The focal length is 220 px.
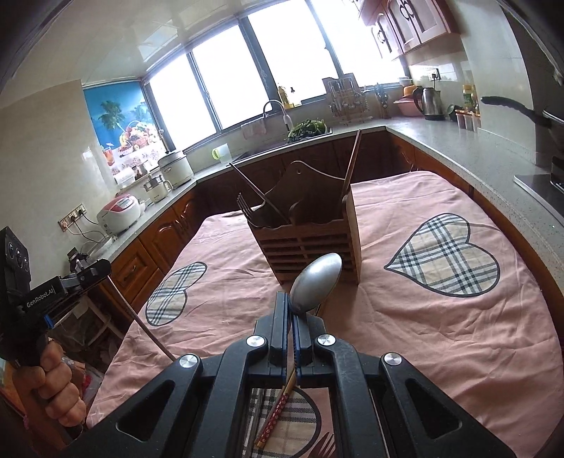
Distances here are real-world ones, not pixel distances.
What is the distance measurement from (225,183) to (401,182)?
4.257ft

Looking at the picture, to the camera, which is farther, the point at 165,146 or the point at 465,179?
the point at 165,146

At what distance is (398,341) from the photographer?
217mm

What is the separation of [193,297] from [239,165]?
3.980ft

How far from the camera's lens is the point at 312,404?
0.191m

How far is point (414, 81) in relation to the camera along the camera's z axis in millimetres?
1293

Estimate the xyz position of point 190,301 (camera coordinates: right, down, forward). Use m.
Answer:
(-0.202, 0.124, 0.411)

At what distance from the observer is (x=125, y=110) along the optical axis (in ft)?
4.852

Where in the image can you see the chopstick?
[141,324]

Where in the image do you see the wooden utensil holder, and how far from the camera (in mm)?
[310, 247], 308 mm

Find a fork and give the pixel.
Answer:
(324,445)

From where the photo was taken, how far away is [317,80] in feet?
5.163

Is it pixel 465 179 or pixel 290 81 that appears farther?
pixel 290 81

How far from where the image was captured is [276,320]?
3.74 inches

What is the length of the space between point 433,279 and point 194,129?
2.533 metres

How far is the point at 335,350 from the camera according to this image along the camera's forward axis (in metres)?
0.073

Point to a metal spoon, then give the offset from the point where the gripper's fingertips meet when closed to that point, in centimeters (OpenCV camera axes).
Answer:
(316,284), offset (1.3, -1.6, -2.6)

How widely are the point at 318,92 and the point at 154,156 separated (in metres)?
1.813

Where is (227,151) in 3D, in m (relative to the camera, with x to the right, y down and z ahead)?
(-0.524, -0.803, 1.770)

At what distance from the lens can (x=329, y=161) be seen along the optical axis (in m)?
1.320

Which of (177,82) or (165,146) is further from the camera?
(165,146)
